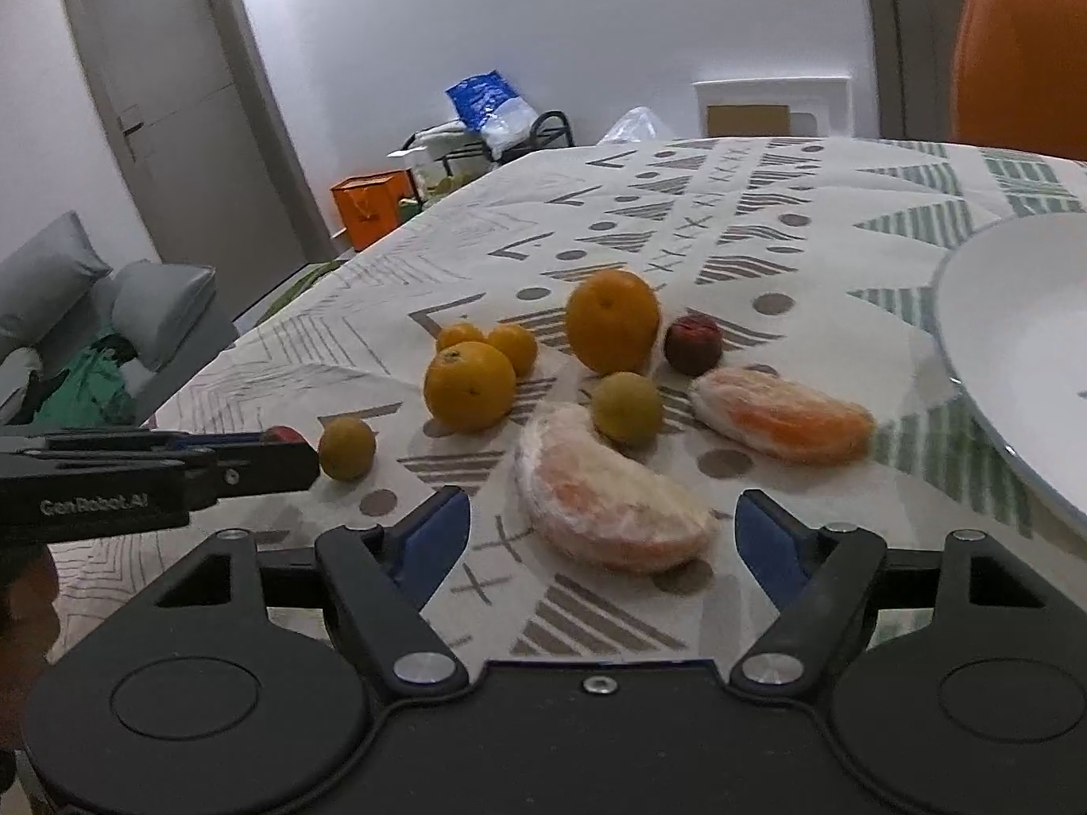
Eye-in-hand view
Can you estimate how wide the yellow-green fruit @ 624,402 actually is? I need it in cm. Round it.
3
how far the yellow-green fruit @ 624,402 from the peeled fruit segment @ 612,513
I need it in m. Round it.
0.05
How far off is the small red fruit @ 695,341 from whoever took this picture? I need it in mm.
237
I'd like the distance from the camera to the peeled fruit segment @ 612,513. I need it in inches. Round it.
7
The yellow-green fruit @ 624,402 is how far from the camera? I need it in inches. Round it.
8
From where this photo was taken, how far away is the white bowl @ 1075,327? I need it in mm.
195
